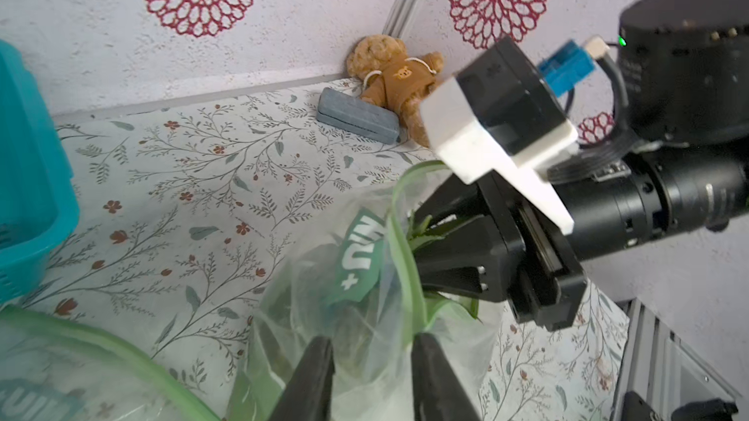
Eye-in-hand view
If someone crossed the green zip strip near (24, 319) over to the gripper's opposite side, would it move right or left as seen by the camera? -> right
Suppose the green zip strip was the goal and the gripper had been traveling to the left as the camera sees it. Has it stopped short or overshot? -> stopped short
